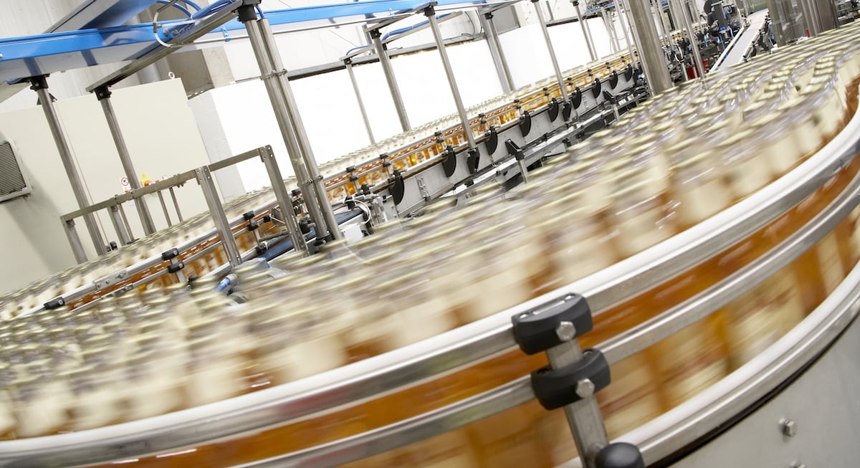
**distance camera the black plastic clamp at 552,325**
0.756 metres.

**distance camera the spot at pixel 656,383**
0.835 metres.

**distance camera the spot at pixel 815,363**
0.884 metres.

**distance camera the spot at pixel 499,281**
0.796 metres.

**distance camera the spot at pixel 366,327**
0.797 metres.

